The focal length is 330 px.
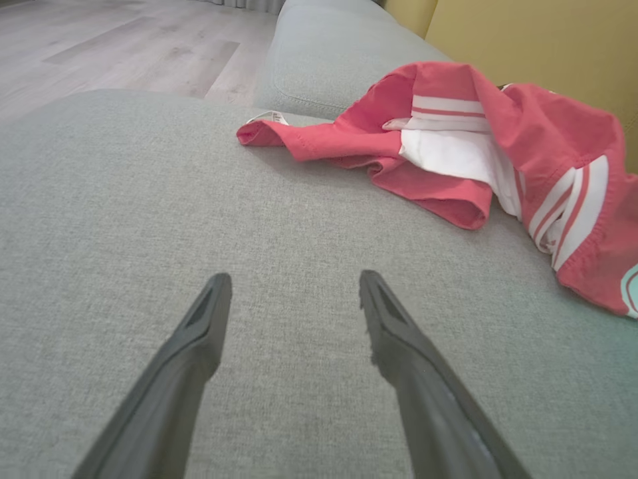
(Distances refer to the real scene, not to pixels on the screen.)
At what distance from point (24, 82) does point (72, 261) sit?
58.46 inches

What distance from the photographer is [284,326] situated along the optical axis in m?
0.165

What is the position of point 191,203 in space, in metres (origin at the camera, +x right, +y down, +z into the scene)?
(-0.087, -0.024, 0.217)

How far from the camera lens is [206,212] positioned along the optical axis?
0.698 ft

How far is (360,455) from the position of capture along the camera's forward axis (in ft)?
0.437

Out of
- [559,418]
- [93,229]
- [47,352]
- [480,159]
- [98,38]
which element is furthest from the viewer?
[98,38]

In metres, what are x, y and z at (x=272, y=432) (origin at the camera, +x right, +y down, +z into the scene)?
(-0.019, 0.081, 0.131)

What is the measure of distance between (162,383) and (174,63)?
187.8 cm

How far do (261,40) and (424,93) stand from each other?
2.383 metres

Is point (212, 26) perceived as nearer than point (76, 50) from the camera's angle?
No

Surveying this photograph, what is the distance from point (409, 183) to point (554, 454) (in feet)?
0.631

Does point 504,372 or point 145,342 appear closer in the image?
point 145,342

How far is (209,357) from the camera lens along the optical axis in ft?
0.256

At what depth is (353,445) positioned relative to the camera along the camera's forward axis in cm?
13.5

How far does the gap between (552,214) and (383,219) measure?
0.115 m

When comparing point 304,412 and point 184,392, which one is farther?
point 304,412

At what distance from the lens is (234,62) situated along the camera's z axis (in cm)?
175.8

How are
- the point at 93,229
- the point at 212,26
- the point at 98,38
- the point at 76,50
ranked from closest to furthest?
1. the point at 93,229
2. the point at 76,50
3. the point at 98,38
4. the point at 212,26

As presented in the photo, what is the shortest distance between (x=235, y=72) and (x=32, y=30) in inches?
43.35

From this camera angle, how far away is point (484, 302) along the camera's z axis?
0.204 m

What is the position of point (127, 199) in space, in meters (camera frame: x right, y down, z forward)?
(-0.129, -0.027, 0.209)

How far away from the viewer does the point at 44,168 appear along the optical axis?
0.221 meters

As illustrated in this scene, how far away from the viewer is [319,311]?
0.176 m
